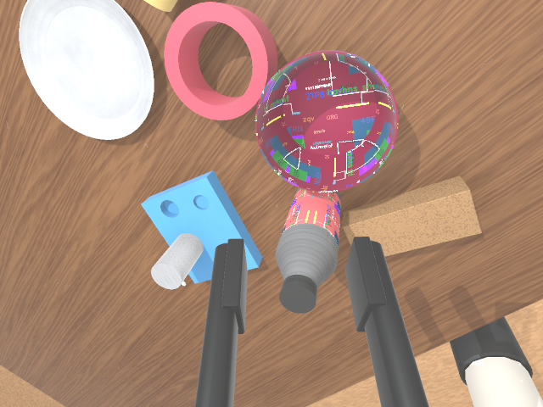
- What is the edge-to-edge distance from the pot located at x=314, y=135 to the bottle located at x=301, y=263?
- 0.8 inches
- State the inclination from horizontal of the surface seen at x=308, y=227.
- 90°
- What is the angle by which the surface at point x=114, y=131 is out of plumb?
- 59°
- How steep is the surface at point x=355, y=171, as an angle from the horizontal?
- 85°
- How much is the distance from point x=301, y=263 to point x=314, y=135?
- 6.3 inches
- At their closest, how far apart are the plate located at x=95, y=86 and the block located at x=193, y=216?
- 3.4 inches
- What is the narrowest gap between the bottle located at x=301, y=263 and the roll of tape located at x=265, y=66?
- 4.3 inches
